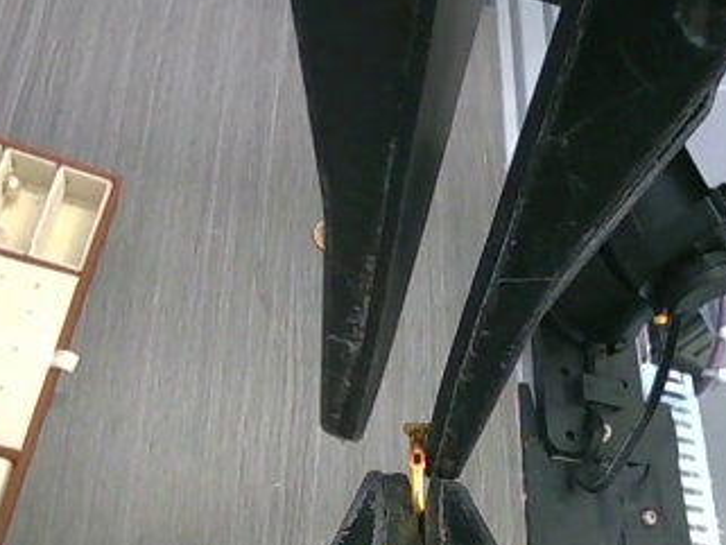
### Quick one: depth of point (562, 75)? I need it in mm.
Looks like 97 mm.

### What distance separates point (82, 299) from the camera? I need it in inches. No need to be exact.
16 in or so.

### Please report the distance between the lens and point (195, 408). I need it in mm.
It's 426 mm away.

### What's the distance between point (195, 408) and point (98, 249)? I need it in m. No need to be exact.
It comes to 0.09 m.

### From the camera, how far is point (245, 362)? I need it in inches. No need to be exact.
18 in.

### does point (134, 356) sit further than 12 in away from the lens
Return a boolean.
True

